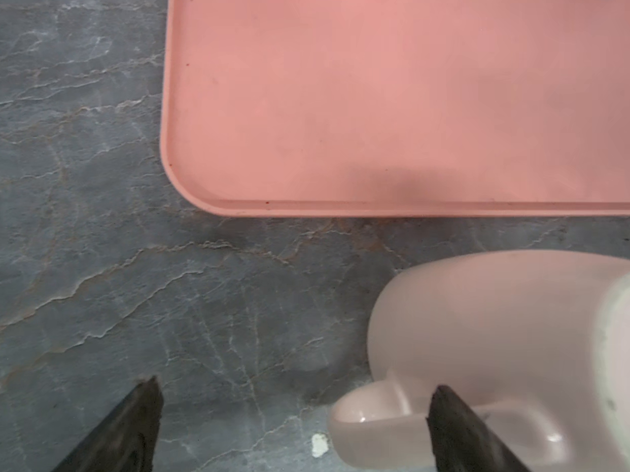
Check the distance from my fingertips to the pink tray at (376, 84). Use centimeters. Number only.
17.6
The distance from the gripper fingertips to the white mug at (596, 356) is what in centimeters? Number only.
7.5
